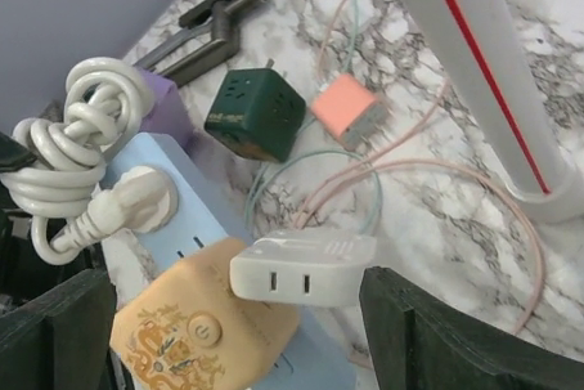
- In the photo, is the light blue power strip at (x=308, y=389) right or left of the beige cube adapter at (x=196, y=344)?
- Right.
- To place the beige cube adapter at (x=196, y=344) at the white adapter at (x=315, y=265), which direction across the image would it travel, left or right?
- Right.
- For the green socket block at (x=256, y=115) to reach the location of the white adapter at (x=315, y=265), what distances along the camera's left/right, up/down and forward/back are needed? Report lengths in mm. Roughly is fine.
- Right 22 millimetres, down 93 millimetres and back 202 millimetres.
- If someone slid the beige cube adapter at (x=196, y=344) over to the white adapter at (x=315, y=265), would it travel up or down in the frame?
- Up.
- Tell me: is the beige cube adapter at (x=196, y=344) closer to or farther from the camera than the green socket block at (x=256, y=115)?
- Closer.
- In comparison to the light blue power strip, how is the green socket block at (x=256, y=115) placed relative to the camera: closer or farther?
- Farther.
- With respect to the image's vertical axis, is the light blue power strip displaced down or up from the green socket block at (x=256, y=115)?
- Down.
